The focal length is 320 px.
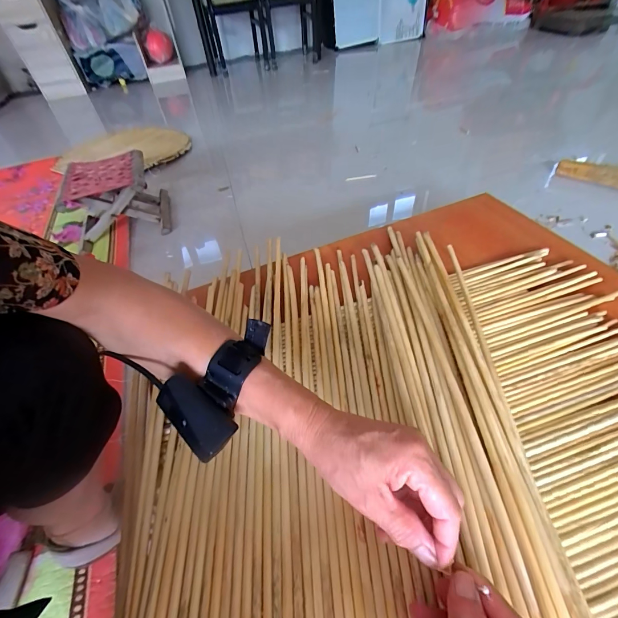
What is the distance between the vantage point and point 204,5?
159.1 centimetres

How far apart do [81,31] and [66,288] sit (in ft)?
7.56

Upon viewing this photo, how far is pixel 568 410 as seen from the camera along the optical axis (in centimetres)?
36.2

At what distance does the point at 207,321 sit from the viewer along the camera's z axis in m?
0.30

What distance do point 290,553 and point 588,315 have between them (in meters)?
0.47

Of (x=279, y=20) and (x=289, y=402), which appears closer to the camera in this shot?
(x=289, y=402)

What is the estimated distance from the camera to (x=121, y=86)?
202.8cm

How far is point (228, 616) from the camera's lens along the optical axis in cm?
25.8

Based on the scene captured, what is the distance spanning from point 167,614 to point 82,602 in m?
0.33

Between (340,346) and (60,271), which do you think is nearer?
(60,271)

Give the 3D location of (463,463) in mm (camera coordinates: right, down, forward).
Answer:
(147, 147, 309)

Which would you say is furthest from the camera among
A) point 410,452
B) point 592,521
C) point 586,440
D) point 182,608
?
point 586,440

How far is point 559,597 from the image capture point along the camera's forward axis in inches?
9.25

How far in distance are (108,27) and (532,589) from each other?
2.52m

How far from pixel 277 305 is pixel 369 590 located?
338 mm

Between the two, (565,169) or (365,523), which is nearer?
(365,523)

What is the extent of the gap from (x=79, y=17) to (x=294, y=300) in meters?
2.27

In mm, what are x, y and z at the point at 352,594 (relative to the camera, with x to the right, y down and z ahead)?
(35, 231, 262)

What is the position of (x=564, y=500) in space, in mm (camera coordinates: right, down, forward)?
(240, 180, 304)

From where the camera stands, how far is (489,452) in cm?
30.2

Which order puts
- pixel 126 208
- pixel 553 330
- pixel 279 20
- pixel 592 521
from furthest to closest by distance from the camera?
pixel 279 20, pixel 126 208, pixel 553 330, pixel 592 521

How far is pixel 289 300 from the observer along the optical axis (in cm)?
48.7

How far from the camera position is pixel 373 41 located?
7.035 feet
